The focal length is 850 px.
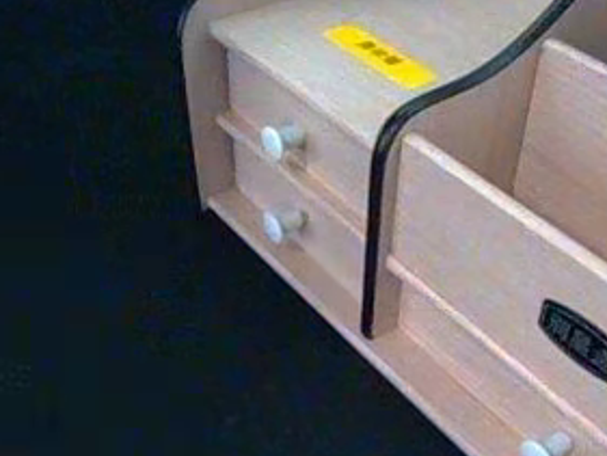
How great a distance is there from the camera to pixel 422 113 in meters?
0.256

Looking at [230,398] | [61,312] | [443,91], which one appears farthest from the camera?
[61,312]

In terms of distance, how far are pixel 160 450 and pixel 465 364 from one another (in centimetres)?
10.5

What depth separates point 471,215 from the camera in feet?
0.788

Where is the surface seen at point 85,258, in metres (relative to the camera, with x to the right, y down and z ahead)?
(-0.089, 0.013, 0.353)

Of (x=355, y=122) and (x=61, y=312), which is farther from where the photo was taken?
(x=61, y=312)

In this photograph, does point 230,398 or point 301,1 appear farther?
point 301,1

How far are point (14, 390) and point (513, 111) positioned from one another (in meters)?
0.195

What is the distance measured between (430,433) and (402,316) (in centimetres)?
4.4

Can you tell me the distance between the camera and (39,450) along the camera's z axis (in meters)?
0.276

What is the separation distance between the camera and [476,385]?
0.913 ft

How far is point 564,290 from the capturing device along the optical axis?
21.8 centimetres

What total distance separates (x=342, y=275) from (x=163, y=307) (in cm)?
7.0

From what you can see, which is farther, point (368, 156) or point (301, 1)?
point (301, 1)

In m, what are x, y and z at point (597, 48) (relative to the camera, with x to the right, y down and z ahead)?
(0.100, -0.060, 0.292)

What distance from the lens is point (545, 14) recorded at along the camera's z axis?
0.273 meters

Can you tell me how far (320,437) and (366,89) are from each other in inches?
4.64

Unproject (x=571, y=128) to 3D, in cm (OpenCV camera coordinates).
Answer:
(8.5, -3.1, 27.3)

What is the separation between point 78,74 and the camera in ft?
1.551

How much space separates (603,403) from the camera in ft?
0.722

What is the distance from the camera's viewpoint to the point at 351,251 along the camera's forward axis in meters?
0.312

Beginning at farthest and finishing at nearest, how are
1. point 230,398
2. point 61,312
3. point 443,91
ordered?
1. point 61,312
2. point 230,398
3. point 443,91

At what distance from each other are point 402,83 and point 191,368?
0.408ft
